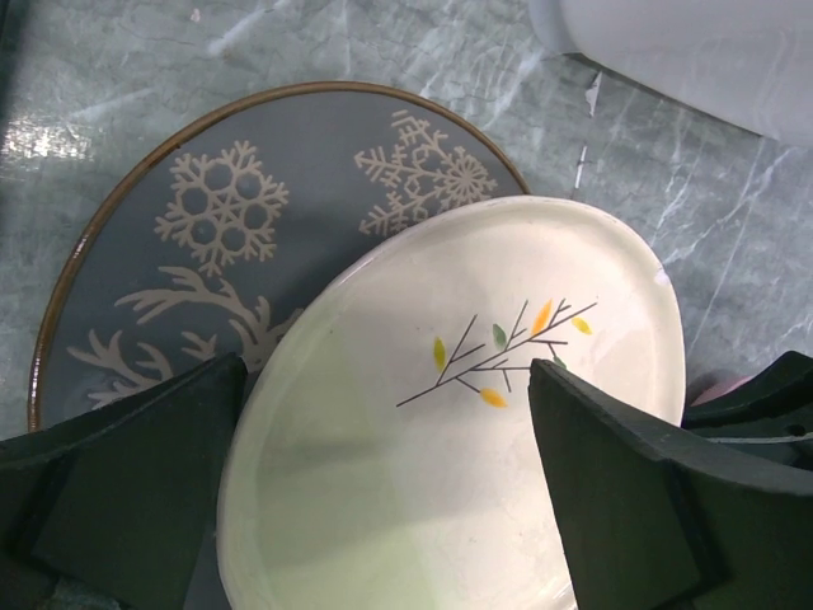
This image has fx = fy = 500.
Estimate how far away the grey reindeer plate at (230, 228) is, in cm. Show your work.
Real size ≈ 15.7 cm
Edges: (31, 384), (436, 105)
Apparent size = √((436 - 31)² + (384 - 105)²) = 492 px
Depth = focal length × real size / apparent size = 500 × 15.7 / 492 = 16.0 cm
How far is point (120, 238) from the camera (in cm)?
13.9
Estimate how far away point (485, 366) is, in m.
0.186
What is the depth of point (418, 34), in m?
0.201
